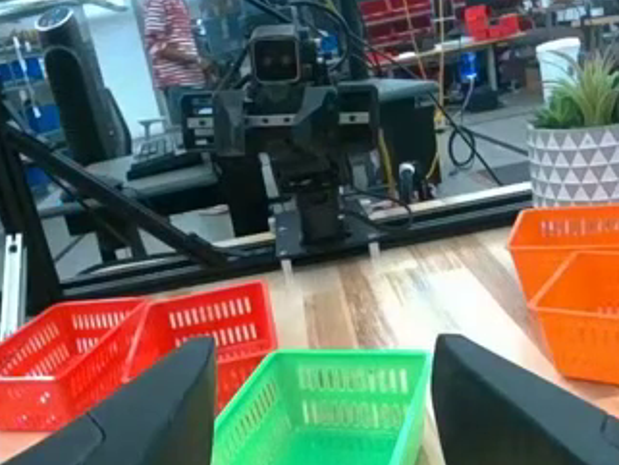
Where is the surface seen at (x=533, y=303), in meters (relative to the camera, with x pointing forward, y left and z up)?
(0.445, -0.154, -0.050)

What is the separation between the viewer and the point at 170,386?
0.262 feet

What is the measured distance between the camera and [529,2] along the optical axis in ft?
12.271

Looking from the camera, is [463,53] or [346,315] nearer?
[346,315]

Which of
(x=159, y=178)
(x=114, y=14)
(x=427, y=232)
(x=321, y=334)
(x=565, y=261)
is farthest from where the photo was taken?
(x=114, y=14)

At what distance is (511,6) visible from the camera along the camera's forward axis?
379.3cm

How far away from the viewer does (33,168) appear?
0.723 m

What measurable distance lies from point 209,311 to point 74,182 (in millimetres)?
273

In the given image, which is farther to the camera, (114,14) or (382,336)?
(114,14)

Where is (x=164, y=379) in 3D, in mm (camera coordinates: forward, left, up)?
(83, 20, -20)

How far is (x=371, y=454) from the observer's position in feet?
1.304

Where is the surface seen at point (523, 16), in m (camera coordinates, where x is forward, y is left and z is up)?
(3.739, -1.226, 1.243)

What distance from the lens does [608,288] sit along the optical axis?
1.646ft

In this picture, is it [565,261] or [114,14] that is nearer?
[565,261]

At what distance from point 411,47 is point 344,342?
3.502m

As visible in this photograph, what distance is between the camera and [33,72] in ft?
11.268

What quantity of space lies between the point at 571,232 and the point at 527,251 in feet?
0.293

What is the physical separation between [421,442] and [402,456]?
0.083 meters

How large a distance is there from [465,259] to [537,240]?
0.097m

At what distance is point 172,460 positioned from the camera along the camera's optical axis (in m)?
0.071

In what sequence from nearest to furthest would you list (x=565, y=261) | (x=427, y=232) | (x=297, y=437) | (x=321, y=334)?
(x=297, y=437), (x=565, y=261), (x=321, y=334), (x=427, y=232)

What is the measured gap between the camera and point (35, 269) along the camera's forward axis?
713 mm

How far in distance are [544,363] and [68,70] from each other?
138.3 centimetres
